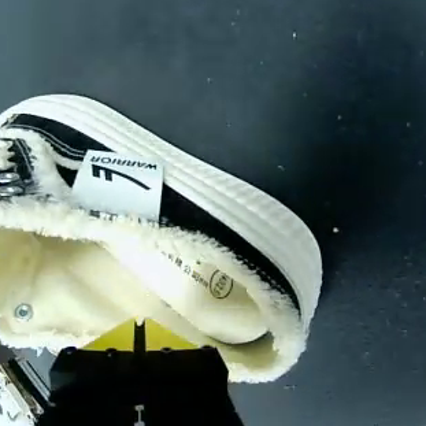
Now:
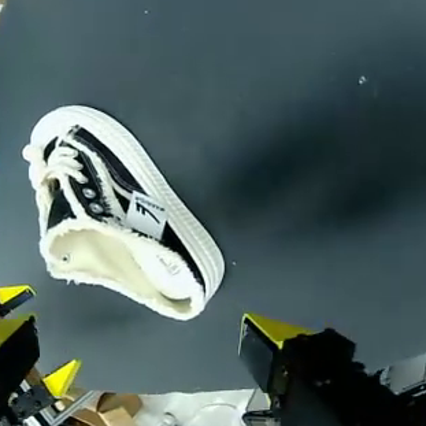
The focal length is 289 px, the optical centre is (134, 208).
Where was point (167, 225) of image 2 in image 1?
[167, 188]
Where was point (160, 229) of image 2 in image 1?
[154, 198]
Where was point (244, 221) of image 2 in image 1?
[313, 127]
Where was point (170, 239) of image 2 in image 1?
[179, 210]
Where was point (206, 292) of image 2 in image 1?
[301, 308]
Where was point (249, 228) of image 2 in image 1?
[329, 135]
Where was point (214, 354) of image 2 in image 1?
[334, 408]
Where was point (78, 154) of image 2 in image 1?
[13, 143]
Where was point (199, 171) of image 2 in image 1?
[196, 85]
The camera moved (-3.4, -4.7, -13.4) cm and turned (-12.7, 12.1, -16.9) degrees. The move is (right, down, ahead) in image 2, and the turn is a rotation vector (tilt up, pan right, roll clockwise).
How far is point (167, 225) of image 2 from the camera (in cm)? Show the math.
Same point in image 1: (167, 188)
Lens distortion: small
Without the rotation = (167, 188) rotated by (12.7, -12.1, 16.9) degrees = (121, 124)
Parallax in y = 124 − 225 = -101 px
Pixels from centre = 124 − 208 = -84 px
Depth = (focal length × move down − pixels from centre × move ahead) / parallax = (289 × (-4.7) − (-84) × (-13.4)) / (-101) = (-1358.3 − 1125.6) / (-101) = -2483.9 / (-101) = 24.6 cm
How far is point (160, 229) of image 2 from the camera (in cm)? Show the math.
Same point in image 1: (154, 198)
Lens distortion: small
Without the rotation = (154, 198) rotated by (12.7, -12.1, 16.9) degrees = (105, 130)
Parallax in y = 130 − 229 = -99 px
Pixels from centre = 130 − 208 = -78 px
Depth = (focal length × move down − pixels from centre × move ahead) / parallax = (289 × (-4.7) − (-78) × (-13.4)) / (-99) = (-1358.3 − 1045.2) / (-99) = -2403.5 / (-99) = 24.3 cm
